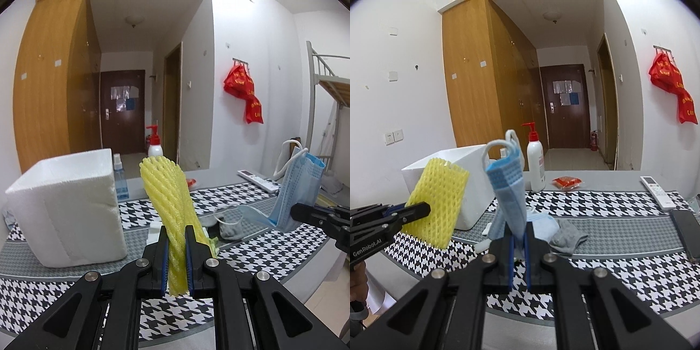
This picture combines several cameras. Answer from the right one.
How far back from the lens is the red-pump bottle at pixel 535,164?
43.9 centimeters

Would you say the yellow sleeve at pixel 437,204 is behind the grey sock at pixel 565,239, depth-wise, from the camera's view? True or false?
false

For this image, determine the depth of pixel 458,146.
166.0 centimeters

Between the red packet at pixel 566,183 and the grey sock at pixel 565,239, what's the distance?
19.8 centimeters

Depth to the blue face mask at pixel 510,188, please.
8.5 centimeters

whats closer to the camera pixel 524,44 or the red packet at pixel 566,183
the red packet at pixel 566,183

